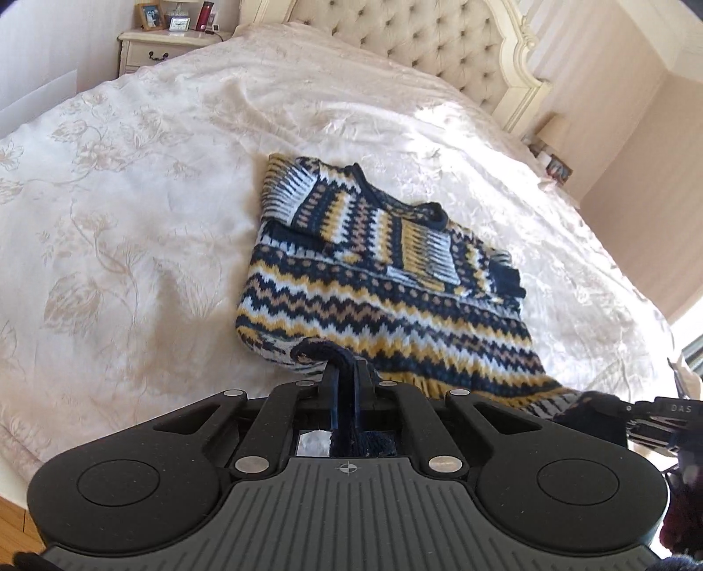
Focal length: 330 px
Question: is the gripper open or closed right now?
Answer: the gripper looks closed, with its fingers together on some dark fabric.

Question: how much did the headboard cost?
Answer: i can't tell the price of the headboard from a photo.

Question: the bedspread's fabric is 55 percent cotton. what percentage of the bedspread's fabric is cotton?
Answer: the bedspread's fabric is 55 percent cotton.

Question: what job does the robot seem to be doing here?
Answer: folding a sweater

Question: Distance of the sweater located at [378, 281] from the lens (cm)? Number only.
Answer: 36.0

